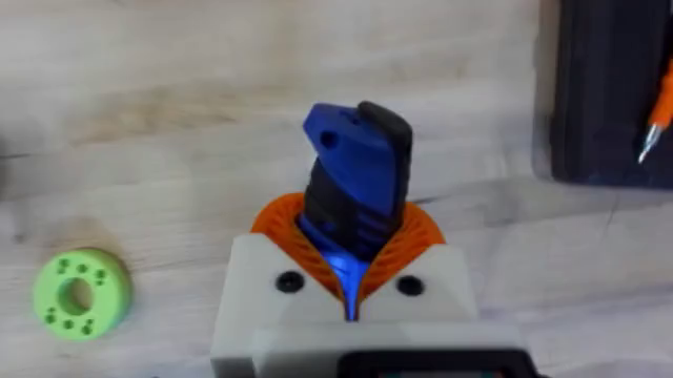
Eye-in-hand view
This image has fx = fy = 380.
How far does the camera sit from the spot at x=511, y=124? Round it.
37 cm
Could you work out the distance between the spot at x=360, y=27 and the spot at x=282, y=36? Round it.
8 cm
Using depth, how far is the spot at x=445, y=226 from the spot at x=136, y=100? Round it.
33 cm
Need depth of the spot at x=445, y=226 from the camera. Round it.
38 cm
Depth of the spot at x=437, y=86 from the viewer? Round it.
37 cm
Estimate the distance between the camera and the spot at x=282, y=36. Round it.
38 cm
